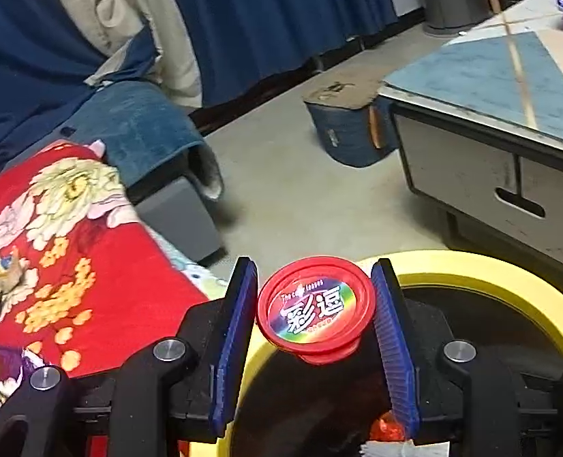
The spot at pixel (550,425) has a depth from the camera of 6.5 cm.
The spot at pixel (410,235) is at a depth of 103.3 cm.
The image puts the spot at pixel (291,94) at a depth of 200.6 cm.
Taking depth into account, the spot at pixel (135,385) and the spot at pixel (360,55) are 227.7 cm apart.
The spot at pixel (550,425) lies at a distance from the spot at pixel (46,251) of about 45.9 cm.
